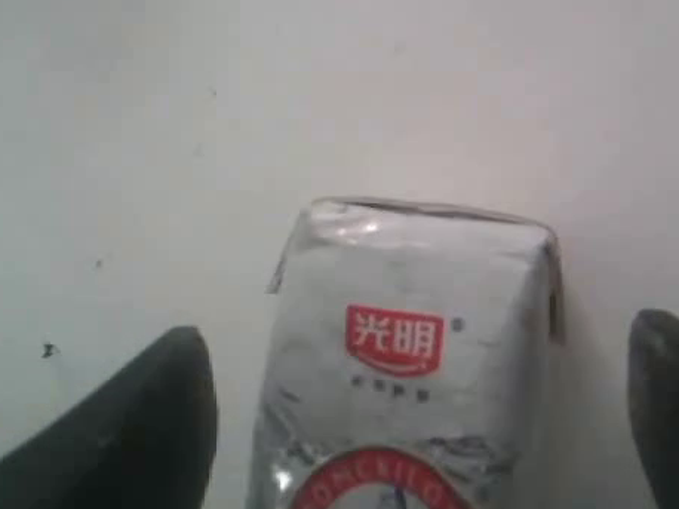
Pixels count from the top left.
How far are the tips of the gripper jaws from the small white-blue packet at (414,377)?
0.3 centimeters

